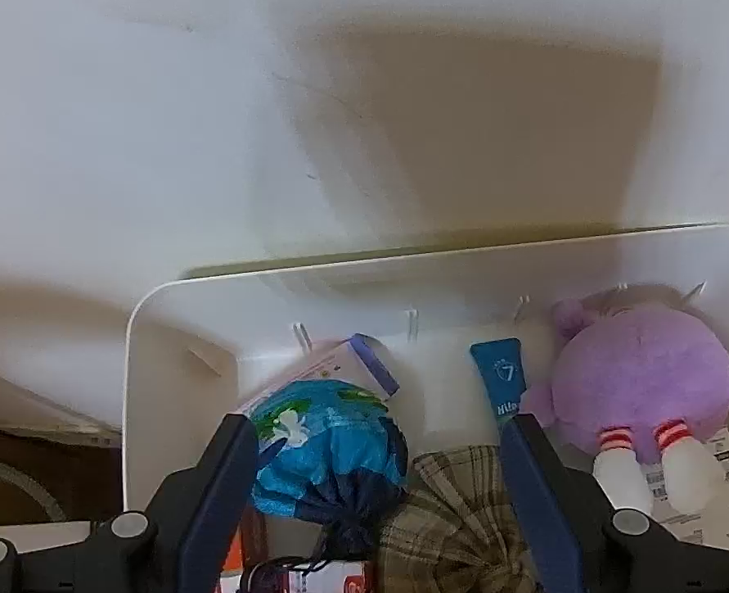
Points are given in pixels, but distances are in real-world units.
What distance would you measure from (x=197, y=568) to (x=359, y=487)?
0.441 ft

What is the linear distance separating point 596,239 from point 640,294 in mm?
66

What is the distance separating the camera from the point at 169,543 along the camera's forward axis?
0.237 ft

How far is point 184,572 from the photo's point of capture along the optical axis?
0.225 ft

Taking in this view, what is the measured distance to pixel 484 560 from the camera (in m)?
0.194

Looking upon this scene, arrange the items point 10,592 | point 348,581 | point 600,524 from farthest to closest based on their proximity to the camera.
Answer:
1. point 348,581
2. point 600,524
3. point 10,592

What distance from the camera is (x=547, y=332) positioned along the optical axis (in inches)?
9.71

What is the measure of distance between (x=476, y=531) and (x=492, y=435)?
0.055m

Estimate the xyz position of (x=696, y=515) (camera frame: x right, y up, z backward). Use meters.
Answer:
(0.157, -0.104, -0.184)

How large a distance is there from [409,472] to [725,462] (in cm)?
15.9

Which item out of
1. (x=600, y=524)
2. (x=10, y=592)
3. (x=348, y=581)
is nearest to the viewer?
(x=10, y=592)

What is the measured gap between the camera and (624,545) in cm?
6.6

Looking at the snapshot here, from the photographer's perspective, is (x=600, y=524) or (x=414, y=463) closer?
(x=600, y=524)

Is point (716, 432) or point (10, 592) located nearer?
point (10, 592)

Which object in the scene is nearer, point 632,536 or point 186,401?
point 632,536

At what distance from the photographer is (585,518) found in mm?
76

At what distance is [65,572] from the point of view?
6.4cm

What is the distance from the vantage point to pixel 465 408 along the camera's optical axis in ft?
0.801

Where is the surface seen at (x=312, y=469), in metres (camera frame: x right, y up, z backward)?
(-0.022, -0.071, -0.198)

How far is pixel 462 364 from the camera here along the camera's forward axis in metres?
0.249

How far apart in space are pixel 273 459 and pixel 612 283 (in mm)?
176

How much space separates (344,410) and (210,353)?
0.267 feet

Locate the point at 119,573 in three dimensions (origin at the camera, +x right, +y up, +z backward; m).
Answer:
(-0.037, -0.042, -0.061)
